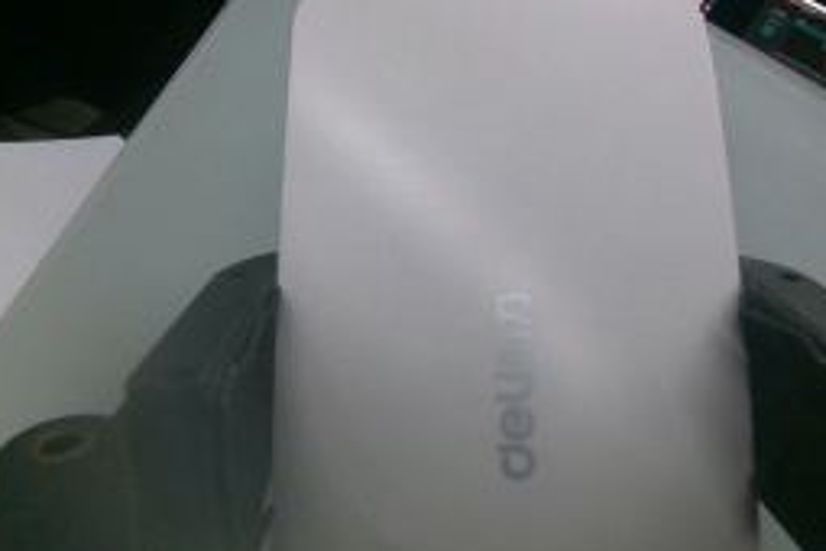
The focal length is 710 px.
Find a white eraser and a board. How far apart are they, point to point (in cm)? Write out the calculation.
White eraser: at (506, 273), depth ≈ 8.9 cm
Board: at (510, 215), depth ≈ 9.1 cm
Gap across the image ≈ 0.7 cm
Depth gap = 9.1 − 8.9 = 0.2 cm
Distance = √(gap across the image² + depth gap²) = √(0.7² + 0.2²) = 0.7 cm
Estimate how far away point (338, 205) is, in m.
0.091
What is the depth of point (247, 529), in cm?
7.8
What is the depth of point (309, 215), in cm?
9.1
